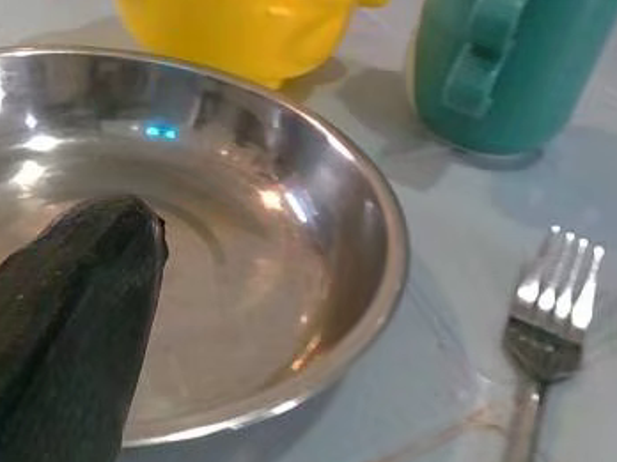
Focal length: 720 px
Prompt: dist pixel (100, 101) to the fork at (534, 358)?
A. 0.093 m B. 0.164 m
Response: B. 0.164 m

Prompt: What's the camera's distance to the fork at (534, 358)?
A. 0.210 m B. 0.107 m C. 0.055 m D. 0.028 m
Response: A. 0.210 m

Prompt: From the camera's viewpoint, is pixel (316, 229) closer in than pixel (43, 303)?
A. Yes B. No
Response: B. No

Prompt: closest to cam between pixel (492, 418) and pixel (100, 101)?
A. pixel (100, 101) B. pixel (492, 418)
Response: B. pixel (492, 418)

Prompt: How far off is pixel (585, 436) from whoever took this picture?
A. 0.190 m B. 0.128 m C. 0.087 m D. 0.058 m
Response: A. 0.190 m

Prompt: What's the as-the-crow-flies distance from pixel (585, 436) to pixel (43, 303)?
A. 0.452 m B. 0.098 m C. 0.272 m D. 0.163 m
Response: D. 0.163 m

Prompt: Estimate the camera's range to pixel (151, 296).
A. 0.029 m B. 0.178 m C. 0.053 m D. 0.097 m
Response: D. 0.097 m

